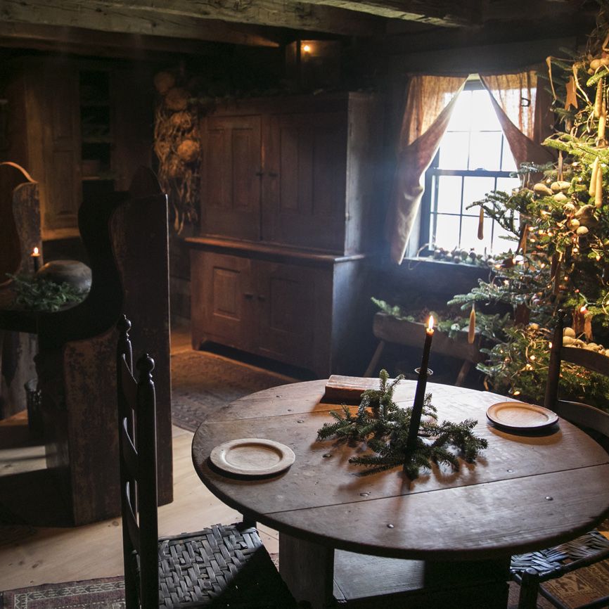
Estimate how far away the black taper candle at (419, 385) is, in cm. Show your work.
Endpoints: (433, 314), (409, 454)
Actual span ≈ 37.2 cm
Span in the image = √((433 - 409)² + (454 - 314)²) = 142 px
Focal length ≈ 740 px
Distance from the camera = focal length · actual span / span in the image = 740 · 37.2 / 142 = 193.9 cm
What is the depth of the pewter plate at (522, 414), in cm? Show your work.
Endpoints: (486, 411), (558, 421)
Actual span ≈ 22.2 cm
Span in the image = √((558 - 486)² + (421 - 411)²) = 73 px
Distance from the camera = focal length · actual span / span in the image = 740 · 22.2 / 73 = 225.0 cm
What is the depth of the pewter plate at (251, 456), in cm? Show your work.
Endpoints: (208, 458), (295, 458)
Actual span ≈ 23.8 cm
Span in the image = 295 - 208 = 87 px
Distance from the camera = focal length · actual span / span in the image = 740 · 23.8 / 87 = 202.4 cm
